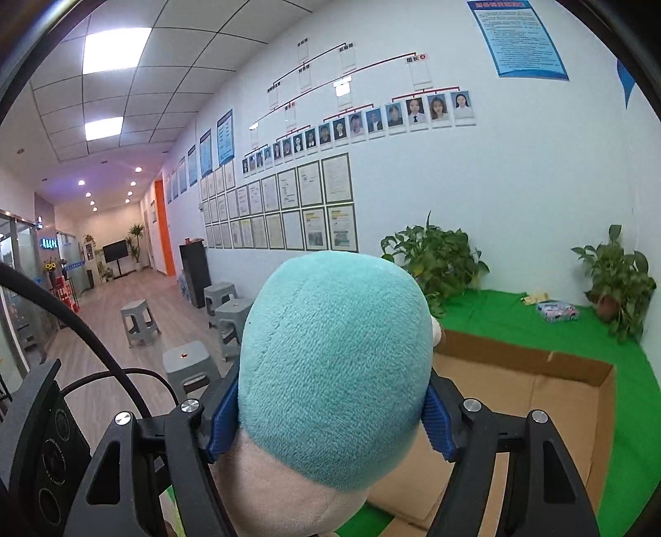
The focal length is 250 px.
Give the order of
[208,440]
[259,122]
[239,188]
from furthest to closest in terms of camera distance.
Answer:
[239,188] → [259,122] → [208,440]

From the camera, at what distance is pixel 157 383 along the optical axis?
78.46 inches

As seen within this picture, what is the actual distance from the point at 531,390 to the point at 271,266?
8.037ft

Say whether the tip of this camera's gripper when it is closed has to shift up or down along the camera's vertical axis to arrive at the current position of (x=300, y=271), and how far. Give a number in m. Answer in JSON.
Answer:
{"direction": "up", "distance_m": 0.042}

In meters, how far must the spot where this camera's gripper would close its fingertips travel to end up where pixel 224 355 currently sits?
2.61

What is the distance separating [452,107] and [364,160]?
68.7 centimetres

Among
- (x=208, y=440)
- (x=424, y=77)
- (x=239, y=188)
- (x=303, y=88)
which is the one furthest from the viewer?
(x=239, y=188)

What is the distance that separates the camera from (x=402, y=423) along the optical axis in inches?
3.11

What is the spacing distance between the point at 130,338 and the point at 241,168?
2.68m

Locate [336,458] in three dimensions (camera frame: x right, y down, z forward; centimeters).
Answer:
(0.2, 5.7, 7.0)

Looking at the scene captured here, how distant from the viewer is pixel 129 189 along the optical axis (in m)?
5.32

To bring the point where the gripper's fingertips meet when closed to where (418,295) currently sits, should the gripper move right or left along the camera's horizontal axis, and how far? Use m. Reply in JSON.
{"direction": "right", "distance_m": 0.034}

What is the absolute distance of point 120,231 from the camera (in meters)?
5.71

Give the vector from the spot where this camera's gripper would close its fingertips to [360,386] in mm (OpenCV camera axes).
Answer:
(9, -6, -54)

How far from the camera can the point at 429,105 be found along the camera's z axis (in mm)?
1104

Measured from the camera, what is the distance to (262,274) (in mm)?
2736

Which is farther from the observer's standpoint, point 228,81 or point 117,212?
point 117,212

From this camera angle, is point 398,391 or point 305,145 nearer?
point 398,391

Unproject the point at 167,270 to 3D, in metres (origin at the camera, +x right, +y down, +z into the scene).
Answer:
(-4.016, -0.408, 5.412)

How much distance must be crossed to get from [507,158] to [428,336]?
1374mm

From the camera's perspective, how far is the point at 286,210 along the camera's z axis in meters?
2.20

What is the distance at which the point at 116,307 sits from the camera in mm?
4073

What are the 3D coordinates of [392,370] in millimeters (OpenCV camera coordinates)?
(20, 27, 79)

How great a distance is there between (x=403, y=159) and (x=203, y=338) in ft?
9.24

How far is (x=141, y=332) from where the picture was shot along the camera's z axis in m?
2.69

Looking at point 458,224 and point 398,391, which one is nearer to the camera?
point 398,391

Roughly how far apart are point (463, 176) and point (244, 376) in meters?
1.43
